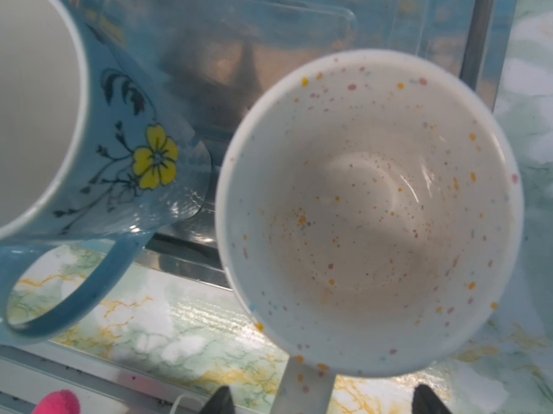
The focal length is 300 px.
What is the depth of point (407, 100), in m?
0.100
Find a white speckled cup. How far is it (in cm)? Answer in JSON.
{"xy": [371, 189], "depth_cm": 17.5}
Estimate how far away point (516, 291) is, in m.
0.172
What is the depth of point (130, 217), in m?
0.123
